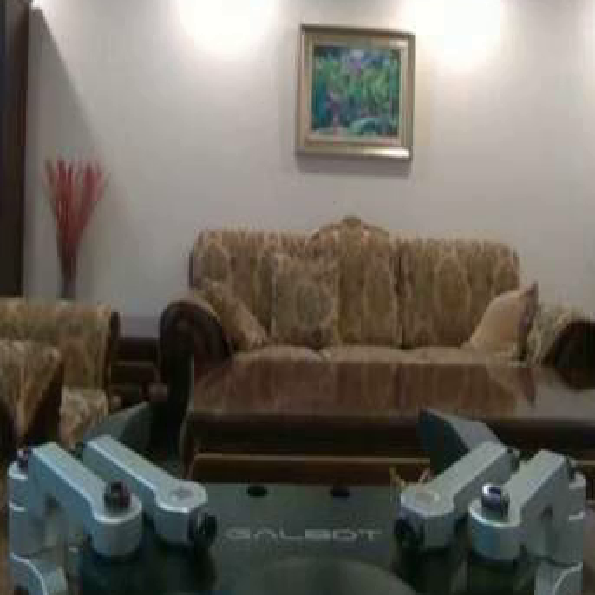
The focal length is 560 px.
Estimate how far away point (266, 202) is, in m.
3.747
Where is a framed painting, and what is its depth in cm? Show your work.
Pixel: (356, 89)
Endpoints: (297, 91), (413, 95)
Apparent size = sqrt((413 - 297)**2 + (95 - 91)**2) = 116 px
Real size ~ 78.6 cm
Depth = focal length * real size / apparent size = 560 * 78.6 / 116 = 379.4 cm
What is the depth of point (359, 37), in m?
3.784
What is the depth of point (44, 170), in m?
3.700
